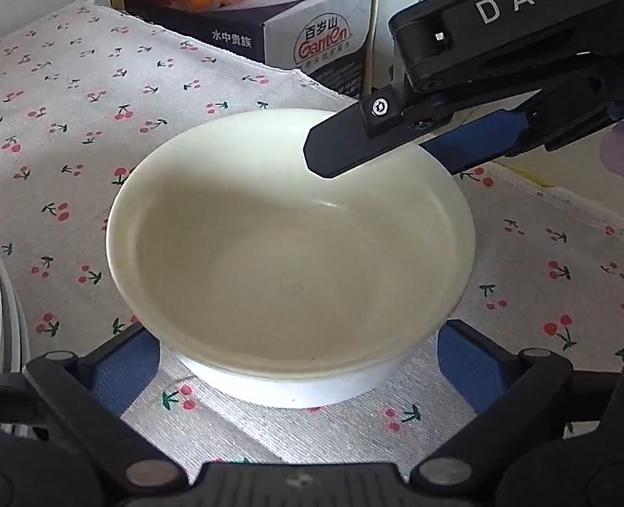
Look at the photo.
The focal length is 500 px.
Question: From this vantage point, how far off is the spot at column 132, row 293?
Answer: Around 128 millimetres

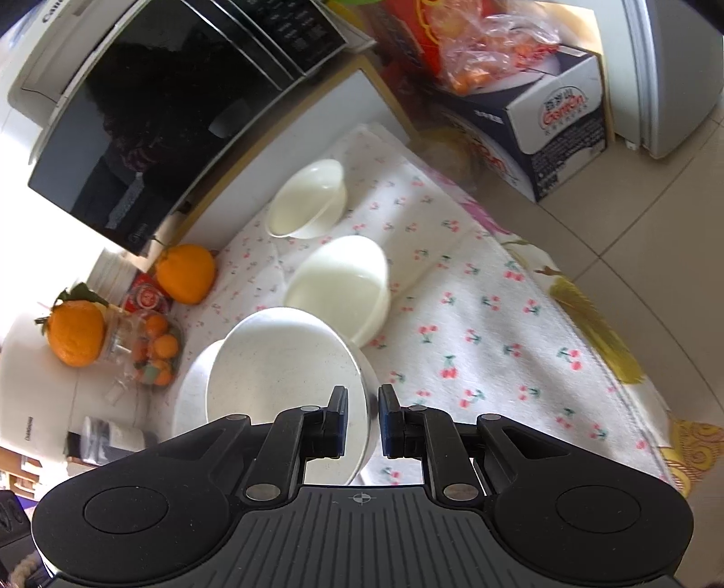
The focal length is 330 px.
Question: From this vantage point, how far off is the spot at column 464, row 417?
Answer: Around 218 millimetres

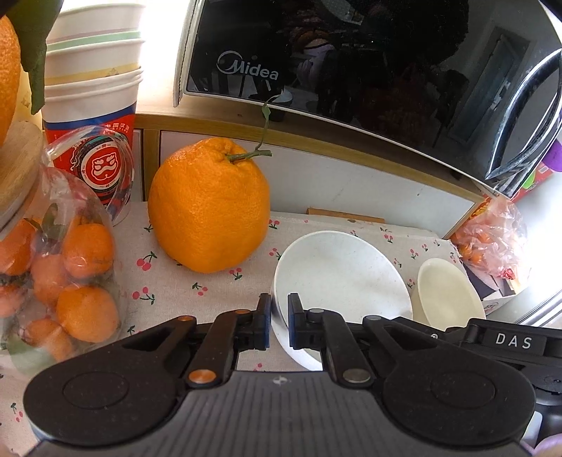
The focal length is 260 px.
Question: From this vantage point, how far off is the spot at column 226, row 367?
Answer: Around 63 millimetres

